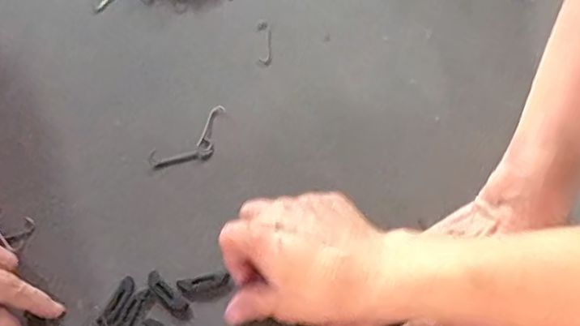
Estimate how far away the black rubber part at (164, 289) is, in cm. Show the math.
Endpoints: (148, 275), (177, 307)
Physical size: about 2.9 cm
Apparent size = sqrt((177 - 148)^2 + (307 - 275)^2) = 43 px
Focal length: about 590 px
Distance = focal length * physical size / apparent size = 590 * 2.9 / 43 = 39.8 cm
